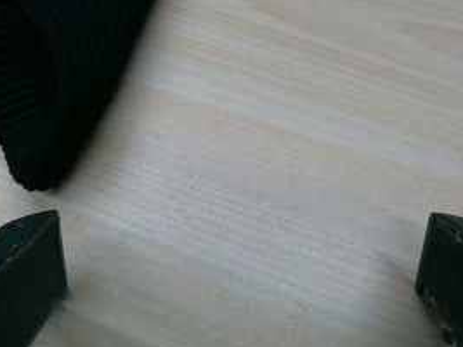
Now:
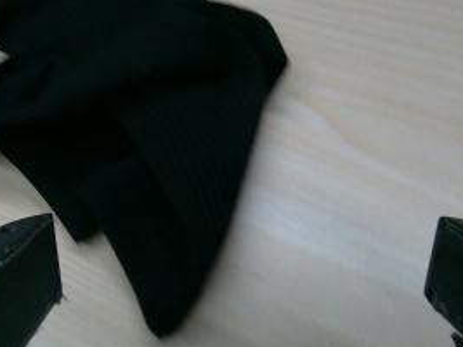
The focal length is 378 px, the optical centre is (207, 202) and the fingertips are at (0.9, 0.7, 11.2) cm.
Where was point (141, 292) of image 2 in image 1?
[12, 154]
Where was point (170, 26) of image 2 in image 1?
out of view
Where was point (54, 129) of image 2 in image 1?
out of view
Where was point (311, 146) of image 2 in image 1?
[217, 13]
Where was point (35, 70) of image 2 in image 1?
out of view
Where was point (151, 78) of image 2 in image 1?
out of view
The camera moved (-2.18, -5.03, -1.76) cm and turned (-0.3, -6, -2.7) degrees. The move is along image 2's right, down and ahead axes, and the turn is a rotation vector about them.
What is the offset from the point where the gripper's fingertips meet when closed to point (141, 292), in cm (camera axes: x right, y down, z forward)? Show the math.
Match in image 1: (12, 154)
Lens distortion: small
With the camera's turn undone = (12, 154) rotated by (0.3, 6, 2.7) degrees = (62, 146)
Parallax in y = 146 - 292 = -146 px
Pixels from centre = 146 - 202 = -56 px
Depth = (focal length * move down - pixels from centre * move ahead) / parallax = (378 * (-5.03) - (-56) * (-1.76)) / (-146) = (-1901.34 - 98.56) / (-146) = -1999.9 / (-146) = 13.7 cm
Right of the camera = (x - centre x) * depth / focal length = (141 - 207) * 13.7 / 378 = -2.4 cm
Down from the camera = (y - centre y) * depth / focal length = (292 - 202) * 13.7 / 378 = 3.3 cm
From the fingertips = (right, down, depth) - fingertips = (-2.4, 3.3, 13.7) - (0.9, 0.7, 11.2) = (-3.3, 2.6, 2.5) cm
Is that point where the fingertips would close? no
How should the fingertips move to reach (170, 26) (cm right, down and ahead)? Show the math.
Match in image 1: out of view, so can't triangulate
Depth by eye ≈ 17.2 cm
Right of the camera = (x - centre x) * depth / focal length = (170 - 207) * 17.2 / 378 = -1.7 cm
Down from the camera = (y - centre y) * depth / focal length = (26 - 202) * 17.2 / 378 = -8.0 cm
From the fingertips = (right, down, depth) - fingertips = (-1.7, -8.0, 17.2) - (0.9, 0.7, 11.2) = (-2.6, -8.7, 6.0) cm
Is that point where the fingertips would close? no
